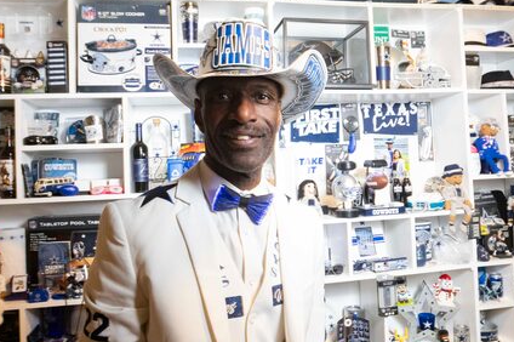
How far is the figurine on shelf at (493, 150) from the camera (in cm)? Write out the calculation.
Endpoints: (482, 122), (498, 174)
Real size ≈ 34.7 cm
Size in the image = √((498 - 482)² + (174 - 122)²) = 54 px
Focal length ≈ 400 px
Distance = focal length · real size / size in the image = 400 · 34.7 / 54 = 257.0 cm
